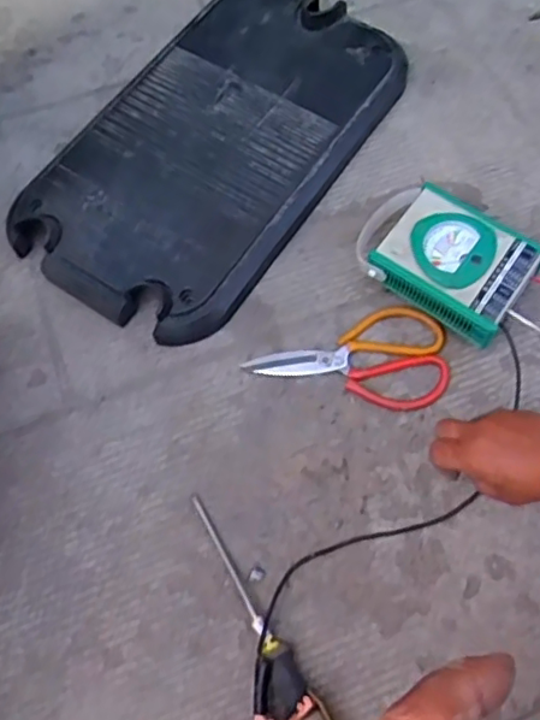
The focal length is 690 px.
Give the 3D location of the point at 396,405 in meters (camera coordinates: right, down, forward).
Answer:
(0.125, 0.044, 0.684)

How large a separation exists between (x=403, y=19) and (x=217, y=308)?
47.6 centimetres

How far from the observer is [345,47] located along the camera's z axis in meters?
0.806

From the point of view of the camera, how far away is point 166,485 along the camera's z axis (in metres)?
0.670

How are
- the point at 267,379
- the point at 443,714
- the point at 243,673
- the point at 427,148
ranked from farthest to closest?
the point at 427,148 → the point at 267,379 → the point at 243,673 → the point at 443,714

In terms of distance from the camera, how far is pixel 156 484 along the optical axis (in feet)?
2.208

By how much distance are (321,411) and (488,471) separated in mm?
178

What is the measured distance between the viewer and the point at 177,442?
2.207ft

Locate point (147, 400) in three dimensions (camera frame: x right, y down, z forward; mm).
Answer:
(-123, 40, 709)

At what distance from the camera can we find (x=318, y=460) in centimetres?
67.4

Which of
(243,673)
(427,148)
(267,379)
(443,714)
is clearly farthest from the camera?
(427,148)

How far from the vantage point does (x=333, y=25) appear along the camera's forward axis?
81.5 cm

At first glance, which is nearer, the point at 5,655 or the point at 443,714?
the point at 443,714

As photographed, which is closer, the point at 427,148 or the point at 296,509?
the point at 296,509

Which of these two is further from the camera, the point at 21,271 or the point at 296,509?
the point at 21,271

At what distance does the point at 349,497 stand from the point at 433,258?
24.6cm

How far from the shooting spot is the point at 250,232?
0.726 m

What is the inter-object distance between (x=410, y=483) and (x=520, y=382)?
0.151 metres

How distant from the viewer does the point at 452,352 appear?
702 millimetres

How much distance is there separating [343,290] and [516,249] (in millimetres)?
183

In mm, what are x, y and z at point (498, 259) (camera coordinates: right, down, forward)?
(225, -99, 665)

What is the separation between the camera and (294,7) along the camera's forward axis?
823mm

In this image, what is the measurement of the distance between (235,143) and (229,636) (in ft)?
1.634
